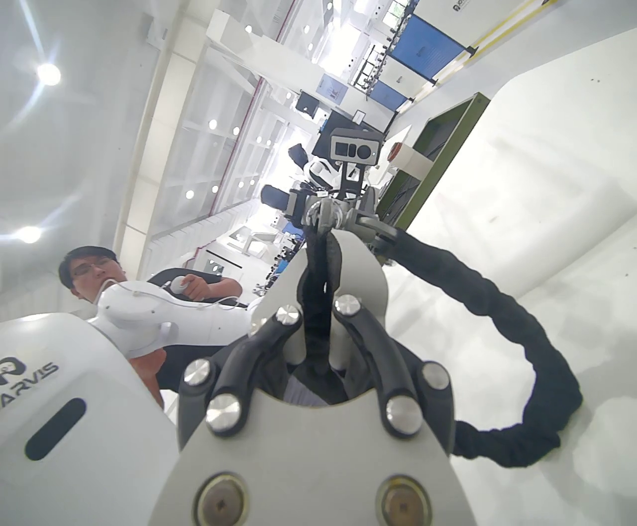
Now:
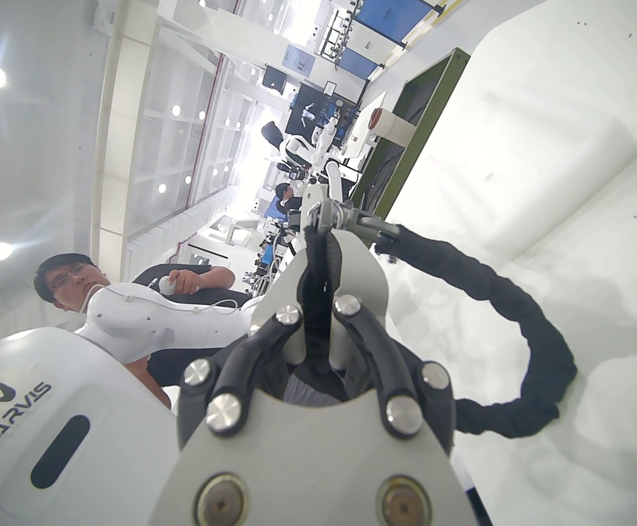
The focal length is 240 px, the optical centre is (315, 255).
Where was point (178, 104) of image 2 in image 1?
[216, 119]
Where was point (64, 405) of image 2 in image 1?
[66, 386]
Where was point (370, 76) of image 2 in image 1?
[399, 109]
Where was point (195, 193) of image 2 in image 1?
[220, 202]
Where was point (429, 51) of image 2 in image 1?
[459, 89]
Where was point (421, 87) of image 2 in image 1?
[442, 126]
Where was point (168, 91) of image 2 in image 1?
[208, 106]
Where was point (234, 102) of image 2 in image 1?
[267, 122]
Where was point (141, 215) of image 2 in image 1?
[166, 217]
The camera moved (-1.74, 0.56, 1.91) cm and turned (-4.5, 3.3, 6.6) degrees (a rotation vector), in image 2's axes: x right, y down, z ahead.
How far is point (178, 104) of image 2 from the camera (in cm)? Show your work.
In image 1: (216, 119)
Lens distortion: too large to triangulate
Depth by eye ≈ 468.5 cm
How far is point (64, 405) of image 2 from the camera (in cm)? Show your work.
In image 1: (66, 386)
Lens distortion: too large to triangulate
Depth by eye ≈ 21.7 cm
